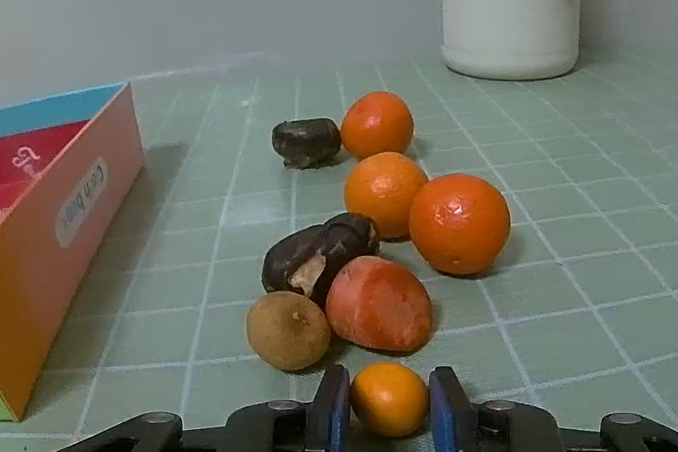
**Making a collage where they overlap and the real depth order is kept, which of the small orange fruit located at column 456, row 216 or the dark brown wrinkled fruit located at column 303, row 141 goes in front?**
the small orange fruit

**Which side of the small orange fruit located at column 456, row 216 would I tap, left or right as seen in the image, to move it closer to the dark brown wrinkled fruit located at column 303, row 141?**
right

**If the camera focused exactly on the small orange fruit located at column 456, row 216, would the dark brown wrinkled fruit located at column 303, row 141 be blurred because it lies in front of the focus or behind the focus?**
behind the focus

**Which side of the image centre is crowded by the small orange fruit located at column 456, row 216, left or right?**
right

